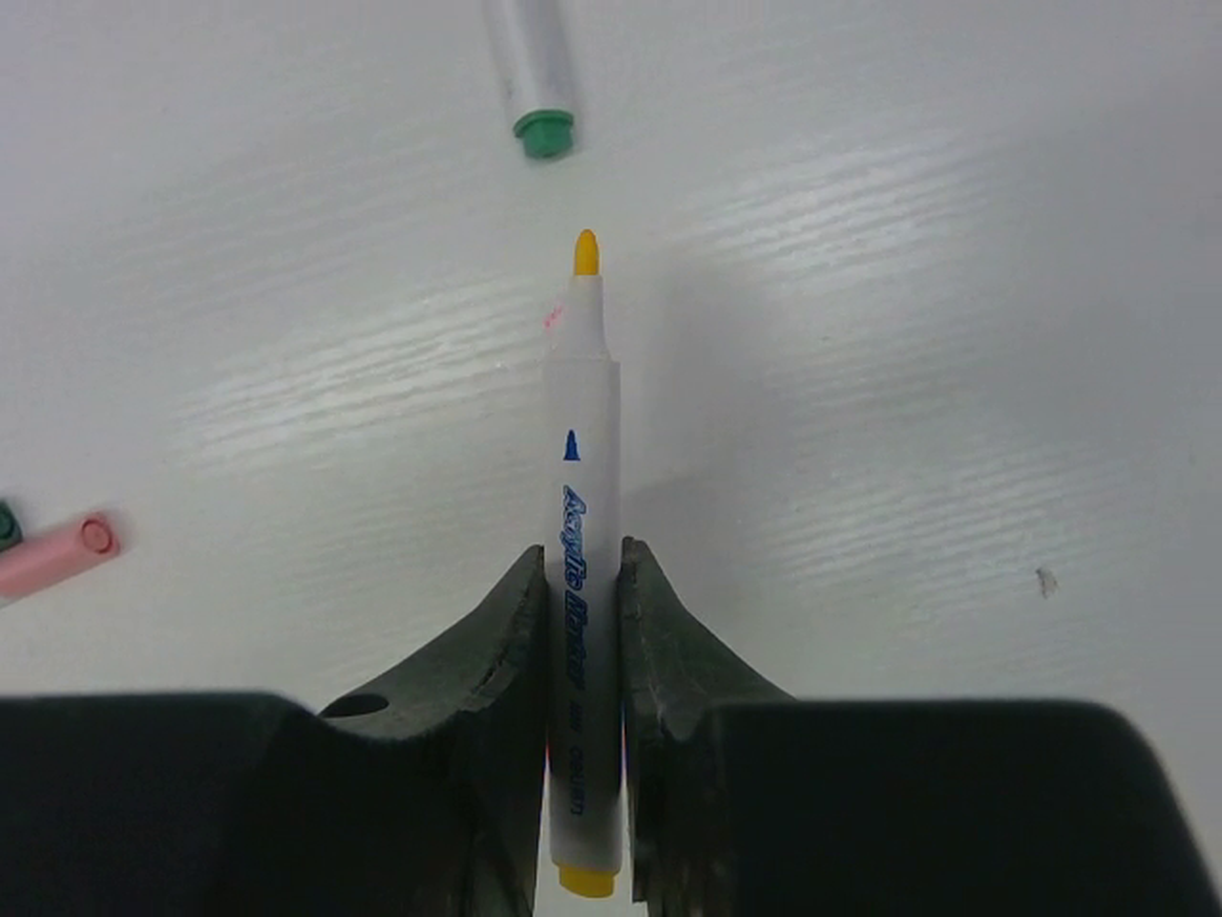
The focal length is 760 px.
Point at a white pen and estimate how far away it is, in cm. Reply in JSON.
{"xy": [579, 367], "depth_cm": 11.7}
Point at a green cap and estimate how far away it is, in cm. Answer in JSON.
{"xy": [545, 132], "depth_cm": 15.5}
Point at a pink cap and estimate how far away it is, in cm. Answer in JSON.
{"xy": [79, 545], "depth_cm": 18.2}
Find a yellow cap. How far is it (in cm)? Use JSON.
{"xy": [587, 883], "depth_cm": 12.4}
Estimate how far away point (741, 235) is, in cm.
16.0
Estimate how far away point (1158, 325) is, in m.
0.155
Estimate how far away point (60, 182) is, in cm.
17.3
